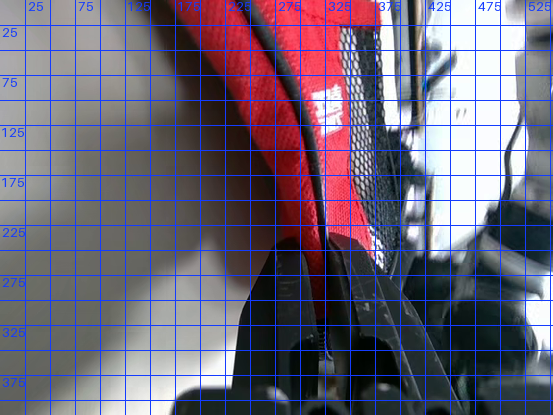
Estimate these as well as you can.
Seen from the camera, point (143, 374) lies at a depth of 0.104 metres.
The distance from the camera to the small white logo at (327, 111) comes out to 0.116 metres.
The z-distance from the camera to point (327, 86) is 0.114 metres.
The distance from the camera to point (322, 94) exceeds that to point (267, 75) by 0.039 metres.
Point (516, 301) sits 0.223 metres from the camera.
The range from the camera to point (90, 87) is 0.080 metres.
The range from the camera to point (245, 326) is 0.063 metres.
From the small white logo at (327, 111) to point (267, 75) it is 0.049 metres.
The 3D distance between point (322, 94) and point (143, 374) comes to 0.105 metres.
